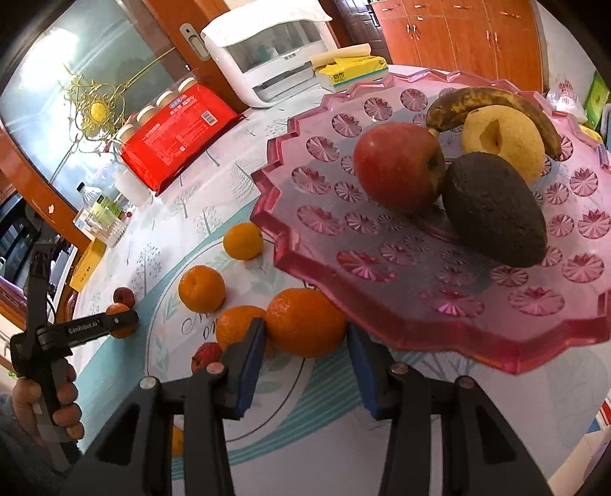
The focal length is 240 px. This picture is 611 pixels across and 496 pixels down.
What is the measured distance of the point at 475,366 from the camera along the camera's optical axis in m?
0.09

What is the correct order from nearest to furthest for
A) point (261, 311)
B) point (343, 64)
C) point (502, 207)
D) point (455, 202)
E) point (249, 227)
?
1. point (502, 207)
2. point (455, 202)
3. point (261, 311)
4. point (249, 227)
5. point (343, 64)

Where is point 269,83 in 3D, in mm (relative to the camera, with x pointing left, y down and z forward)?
(83, -412, 416)

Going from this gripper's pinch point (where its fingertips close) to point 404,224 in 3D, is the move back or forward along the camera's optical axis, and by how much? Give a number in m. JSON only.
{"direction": "forward", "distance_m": 0.020}

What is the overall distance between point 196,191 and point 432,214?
0.35 meters

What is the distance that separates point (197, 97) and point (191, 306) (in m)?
0.53

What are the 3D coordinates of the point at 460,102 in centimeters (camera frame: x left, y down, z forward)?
(-13.5, -14.0, 13.3)

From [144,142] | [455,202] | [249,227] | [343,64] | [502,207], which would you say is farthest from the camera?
[144,142]

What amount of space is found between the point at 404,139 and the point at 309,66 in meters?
0.51

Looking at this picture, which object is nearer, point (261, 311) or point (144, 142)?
point (261, 311)

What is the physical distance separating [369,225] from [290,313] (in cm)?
7.4

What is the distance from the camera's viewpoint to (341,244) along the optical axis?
11.7 cm

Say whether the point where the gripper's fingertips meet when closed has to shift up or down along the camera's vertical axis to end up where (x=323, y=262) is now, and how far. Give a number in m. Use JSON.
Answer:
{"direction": "up", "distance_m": 0.036}

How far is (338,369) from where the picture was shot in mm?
125

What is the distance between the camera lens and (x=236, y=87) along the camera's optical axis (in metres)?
0.45

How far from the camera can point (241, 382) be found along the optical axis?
0.07 m

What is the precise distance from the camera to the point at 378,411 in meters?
0.06

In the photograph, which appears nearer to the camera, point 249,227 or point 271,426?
point 271,426

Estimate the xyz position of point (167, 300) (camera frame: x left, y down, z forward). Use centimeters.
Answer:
(15.5, 4.3, 22.6)

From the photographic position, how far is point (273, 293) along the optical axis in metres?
0.17

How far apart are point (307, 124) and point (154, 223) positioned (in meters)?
0.35

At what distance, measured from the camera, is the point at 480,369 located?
90 millimetres

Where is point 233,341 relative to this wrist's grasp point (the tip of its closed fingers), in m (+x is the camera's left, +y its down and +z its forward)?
(0.043, 0.009, -0.005)

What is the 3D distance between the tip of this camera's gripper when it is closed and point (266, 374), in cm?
4.7

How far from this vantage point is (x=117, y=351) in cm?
22.3

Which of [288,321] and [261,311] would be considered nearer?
[288,321]

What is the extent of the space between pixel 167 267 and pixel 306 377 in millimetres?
230
